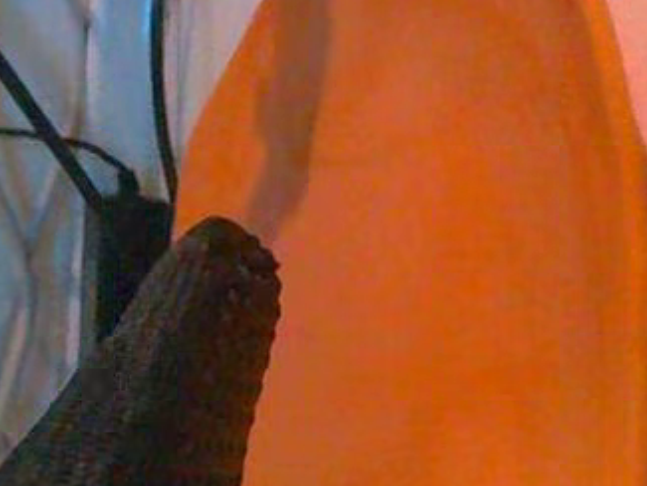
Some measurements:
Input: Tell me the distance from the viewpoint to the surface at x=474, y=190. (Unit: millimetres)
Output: 156 millimetres from the camera.
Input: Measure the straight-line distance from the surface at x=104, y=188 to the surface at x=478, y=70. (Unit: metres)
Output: Just about 0.286 metres.
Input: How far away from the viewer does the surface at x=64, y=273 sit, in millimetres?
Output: Roughly 424 millimetres from the viewpoint.
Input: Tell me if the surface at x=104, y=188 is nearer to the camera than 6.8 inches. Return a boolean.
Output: False
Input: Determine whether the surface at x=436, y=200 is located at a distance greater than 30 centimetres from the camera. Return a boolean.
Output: False
